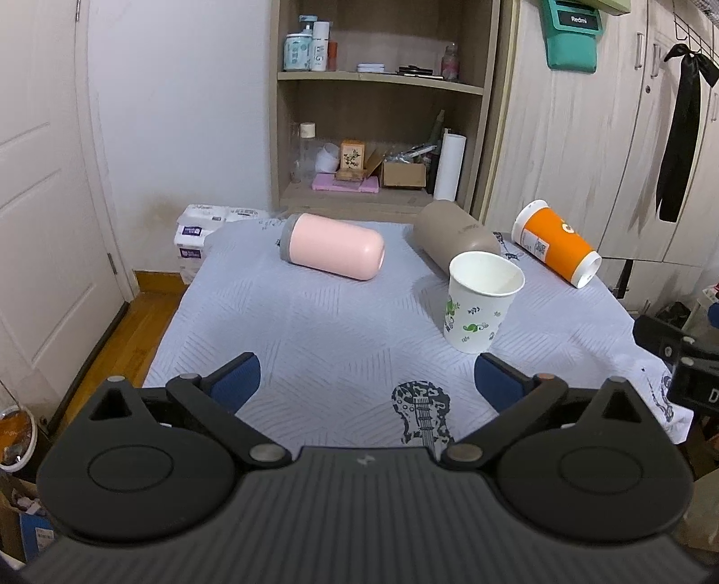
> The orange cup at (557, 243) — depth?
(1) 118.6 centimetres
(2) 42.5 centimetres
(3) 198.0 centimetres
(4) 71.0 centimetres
(2) 42.5 centimetres
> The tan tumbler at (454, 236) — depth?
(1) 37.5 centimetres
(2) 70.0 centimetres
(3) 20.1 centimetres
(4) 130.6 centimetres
(1) 37.5 centimetres
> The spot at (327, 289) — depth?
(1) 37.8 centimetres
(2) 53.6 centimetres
(1) 37.8 centimetres
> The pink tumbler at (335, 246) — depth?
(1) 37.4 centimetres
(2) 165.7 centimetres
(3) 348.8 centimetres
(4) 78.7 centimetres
(1) 37.4 centimetres
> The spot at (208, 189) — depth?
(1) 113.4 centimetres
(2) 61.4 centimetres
(1) 113.4 centimetres
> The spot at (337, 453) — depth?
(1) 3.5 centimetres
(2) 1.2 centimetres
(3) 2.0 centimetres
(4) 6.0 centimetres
(4) 6.0 centimetres
